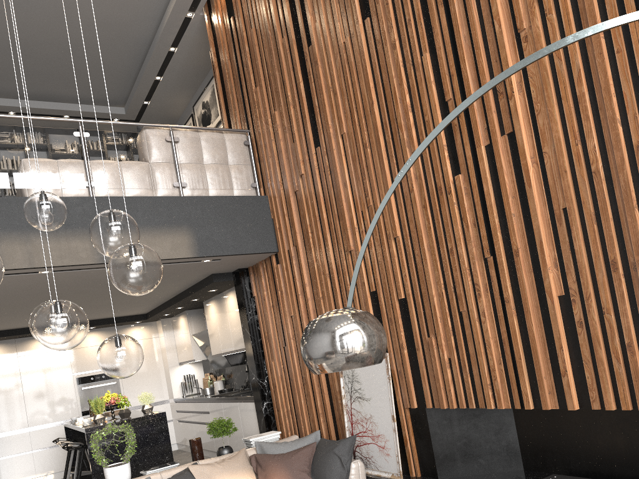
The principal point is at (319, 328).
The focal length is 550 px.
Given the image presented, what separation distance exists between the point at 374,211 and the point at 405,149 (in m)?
0.58

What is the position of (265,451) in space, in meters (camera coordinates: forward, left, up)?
(4.77, 0.47, -1.08)

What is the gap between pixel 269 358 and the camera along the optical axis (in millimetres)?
6226

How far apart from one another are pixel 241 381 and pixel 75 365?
2878mm

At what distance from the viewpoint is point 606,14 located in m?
2.62

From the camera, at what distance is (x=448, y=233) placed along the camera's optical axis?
363 cm

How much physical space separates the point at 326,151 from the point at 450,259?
1.72 metres

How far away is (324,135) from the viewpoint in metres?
4.74

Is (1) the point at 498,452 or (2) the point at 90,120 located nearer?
(1) the point at 498,452

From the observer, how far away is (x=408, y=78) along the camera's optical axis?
3.79m

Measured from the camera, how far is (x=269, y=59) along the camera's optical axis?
5.34 m

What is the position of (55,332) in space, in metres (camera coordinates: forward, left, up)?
(2.44, 1.18, -0.02)

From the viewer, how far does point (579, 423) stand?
3519mm

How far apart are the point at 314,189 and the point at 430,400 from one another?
222 centimetres

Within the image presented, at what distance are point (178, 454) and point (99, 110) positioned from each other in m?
5.59

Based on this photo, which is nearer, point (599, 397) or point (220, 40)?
point (599, 397)

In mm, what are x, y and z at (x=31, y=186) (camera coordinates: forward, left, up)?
(4657, 2456, 1208)

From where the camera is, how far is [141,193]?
5160 mm

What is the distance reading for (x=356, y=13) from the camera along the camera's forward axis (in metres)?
4.11

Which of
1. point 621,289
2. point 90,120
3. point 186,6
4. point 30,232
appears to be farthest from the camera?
point 186,6

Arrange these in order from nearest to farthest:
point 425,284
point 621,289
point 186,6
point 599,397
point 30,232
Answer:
point 621,289
point 599,397
point 425,284
point 30,232
point 186,6

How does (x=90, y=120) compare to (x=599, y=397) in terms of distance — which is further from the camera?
(x=90, y=120)

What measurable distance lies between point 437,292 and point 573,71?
5.11 ft
